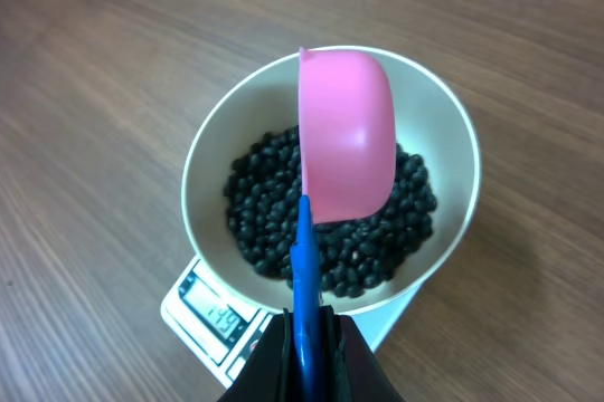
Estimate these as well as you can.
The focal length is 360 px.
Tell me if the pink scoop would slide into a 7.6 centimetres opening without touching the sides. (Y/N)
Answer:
Y
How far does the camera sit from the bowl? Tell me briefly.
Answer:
25.3 centimetres or so.
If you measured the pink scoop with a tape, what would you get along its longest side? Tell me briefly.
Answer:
around 6.3 centimetres
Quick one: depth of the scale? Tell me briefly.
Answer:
About 26.9 centimetres.
